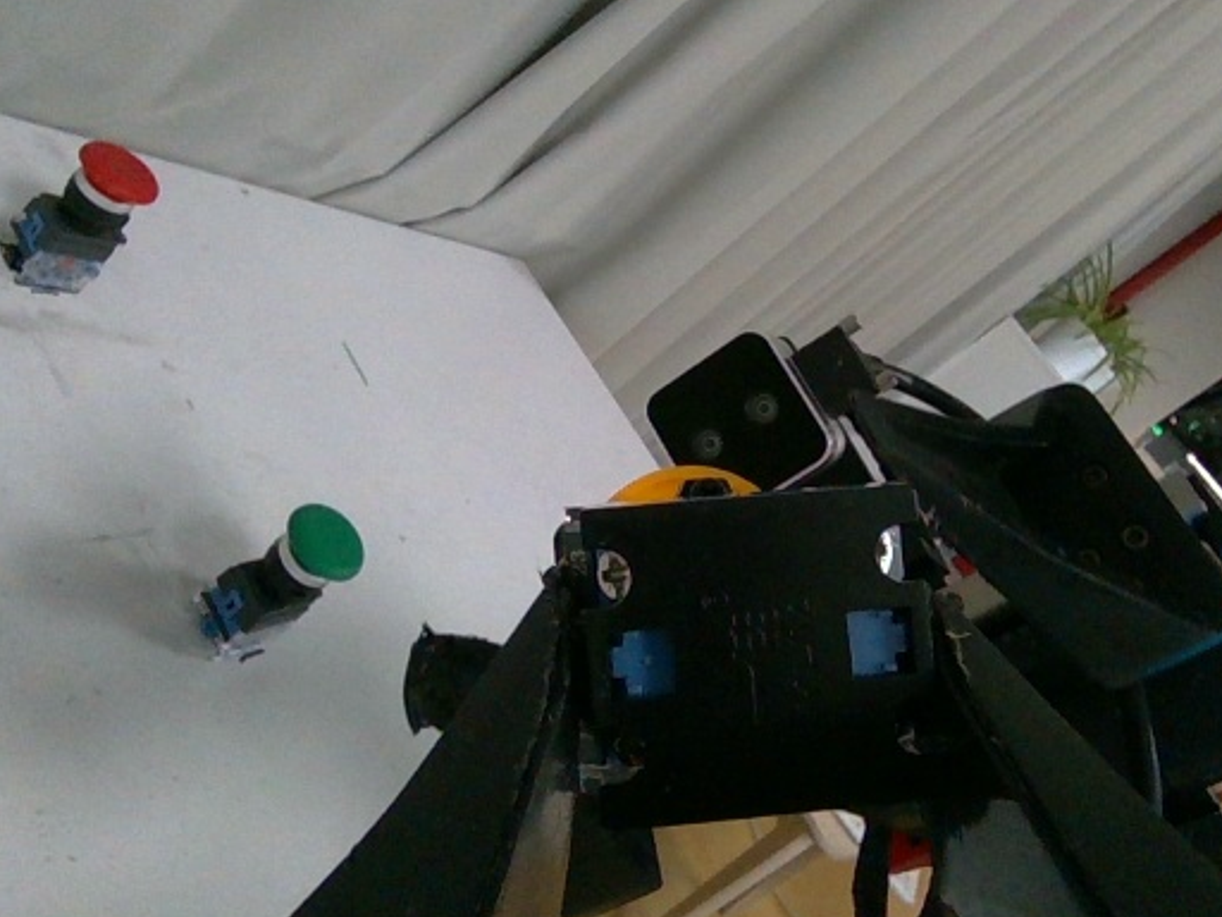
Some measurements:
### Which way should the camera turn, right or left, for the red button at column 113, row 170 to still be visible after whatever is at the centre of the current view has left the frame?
left

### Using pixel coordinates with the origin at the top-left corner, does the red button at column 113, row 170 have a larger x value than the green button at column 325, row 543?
no

